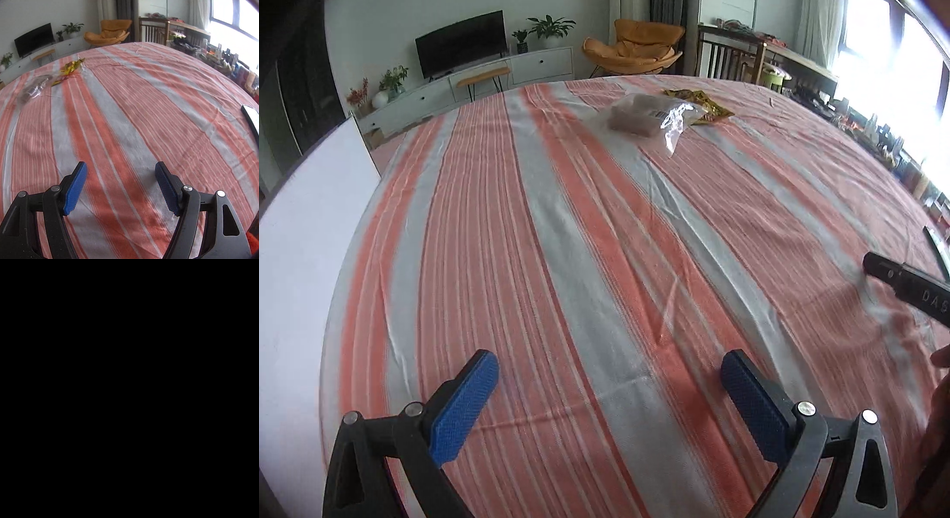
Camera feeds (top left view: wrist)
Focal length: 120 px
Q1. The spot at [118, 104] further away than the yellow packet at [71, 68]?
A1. No

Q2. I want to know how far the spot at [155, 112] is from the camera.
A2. Approximately 17.3 centimeters

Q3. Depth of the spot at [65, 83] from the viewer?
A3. Approximately 24.0 centimeters

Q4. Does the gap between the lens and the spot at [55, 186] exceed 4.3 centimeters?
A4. Yes

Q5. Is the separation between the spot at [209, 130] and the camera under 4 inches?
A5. No

